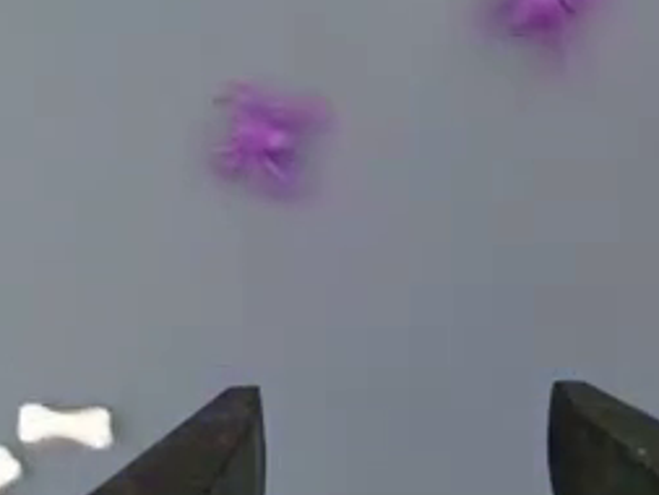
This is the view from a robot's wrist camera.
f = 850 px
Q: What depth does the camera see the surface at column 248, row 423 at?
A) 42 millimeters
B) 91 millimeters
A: B) 91 millimeters
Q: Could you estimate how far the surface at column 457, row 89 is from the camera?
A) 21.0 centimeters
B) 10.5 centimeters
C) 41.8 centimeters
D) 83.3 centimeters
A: A) 21.0 centimeters
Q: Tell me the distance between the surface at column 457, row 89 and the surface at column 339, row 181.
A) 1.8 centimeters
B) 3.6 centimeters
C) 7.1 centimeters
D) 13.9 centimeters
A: B) 3.6 centimeters
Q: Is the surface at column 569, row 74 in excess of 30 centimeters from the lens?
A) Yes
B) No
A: B) No
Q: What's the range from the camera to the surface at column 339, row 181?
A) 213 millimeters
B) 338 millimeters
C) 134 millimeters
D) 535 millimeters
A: A) 213 millimeters
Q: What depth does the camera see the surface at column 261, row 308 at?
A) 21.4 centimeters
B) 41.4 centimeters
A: A) 21.4 centimeters
